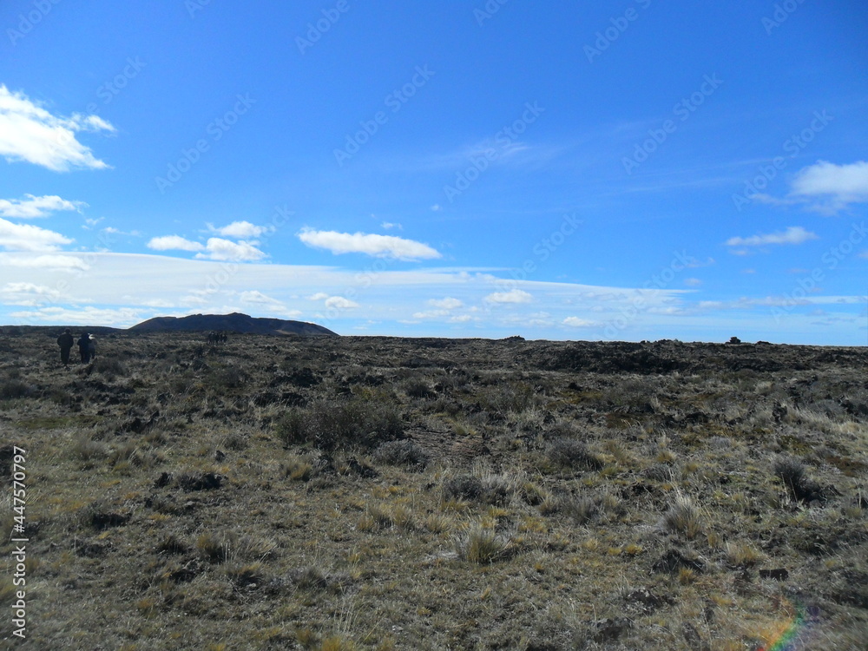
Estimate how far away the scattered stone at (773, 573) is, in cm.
540.6
